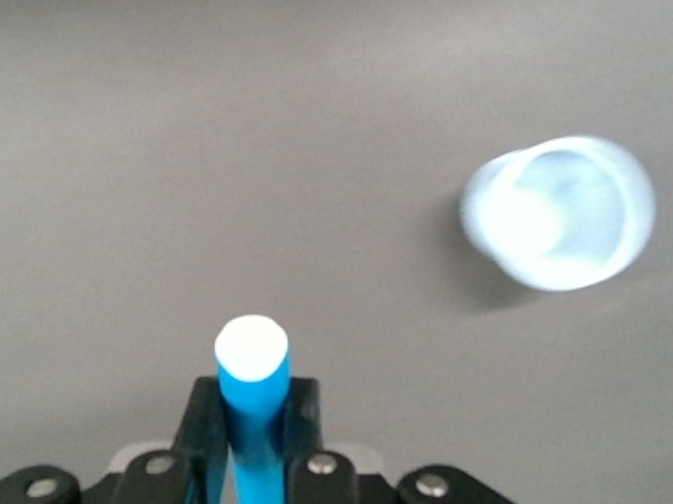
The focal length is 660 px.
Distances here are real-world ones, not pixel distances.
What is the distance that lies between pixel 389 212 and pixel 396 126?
0.065 m

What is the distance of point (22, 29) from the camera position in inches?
18.59

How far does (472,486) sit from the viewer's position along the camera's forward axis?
4.56 inches

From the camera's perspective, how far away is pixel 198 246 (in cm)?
49.4

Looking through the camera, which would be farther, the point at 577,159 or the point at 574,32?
the point at 574,32

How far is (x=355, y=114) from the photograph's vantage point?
486 millimetres

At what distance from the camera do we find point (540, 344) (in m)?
0.508

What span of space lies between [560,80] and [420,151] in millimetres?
116

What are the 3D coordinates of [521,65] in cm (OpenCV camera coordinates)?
(13.7, -13.9, 48.6)

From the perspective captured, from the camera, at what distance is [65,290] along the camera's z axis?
495 mm

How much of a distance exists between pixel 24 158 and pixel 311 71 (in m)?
0.231

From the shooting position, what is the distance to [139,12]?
1.554 ft

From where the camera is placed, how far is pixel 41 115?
480 millimetres

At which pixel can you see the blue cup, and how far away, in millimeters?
(557, 215), 487 millimeters

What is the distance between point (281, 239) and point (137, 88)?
15.9 centimetres

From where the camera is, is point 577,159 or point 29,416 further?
point 29,416

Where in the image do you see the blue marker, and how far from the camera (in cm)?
[252, 386], 13.5 cm

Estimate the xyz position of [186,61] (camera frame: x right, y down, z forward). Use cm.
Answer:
(-11.3, -14.4, 47.9)

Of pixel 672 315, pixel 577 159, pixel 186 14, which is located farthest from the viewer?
pixel 672 315
